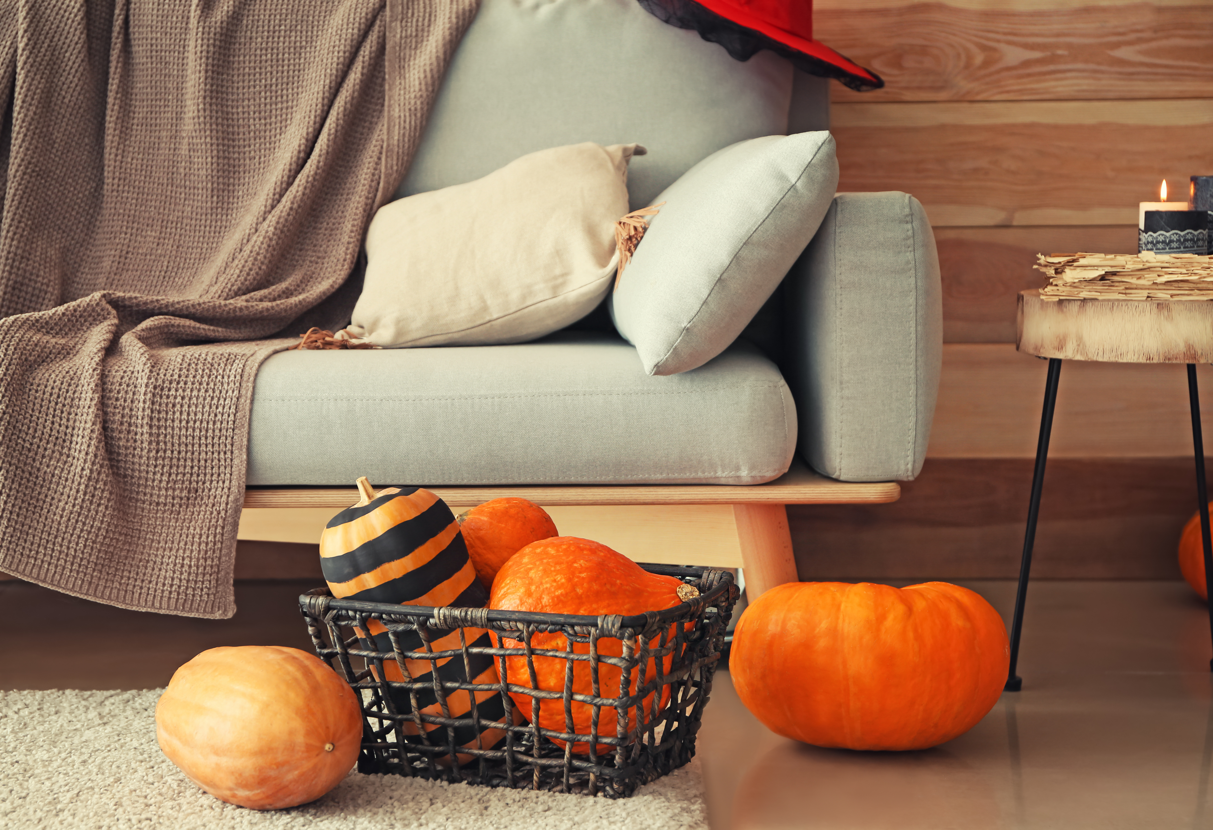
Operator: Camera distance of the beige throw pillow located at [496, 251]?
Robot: Its depth is about 219 centimeters.
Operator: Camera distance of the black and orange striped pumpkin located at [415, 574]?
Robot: Its depth is about 159 centimeters.
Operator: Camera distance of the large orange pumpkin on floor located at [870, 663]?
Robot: Its depth is about 172 centimeters.
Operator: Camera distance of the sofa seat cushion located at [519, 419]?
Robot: Its depth is about 195 centimeters.
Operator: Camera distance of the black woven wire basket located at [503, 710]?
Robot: Its depth is about 161 centimeters.
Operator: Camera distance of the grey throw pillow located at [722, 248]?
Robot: Its depth is about 187 centimeters.
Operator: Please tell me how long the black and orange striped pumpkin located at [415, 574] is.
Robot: Looks like 32 centimeters.
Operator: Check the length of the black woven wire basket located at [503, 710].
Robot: 44 centimeters end to end.
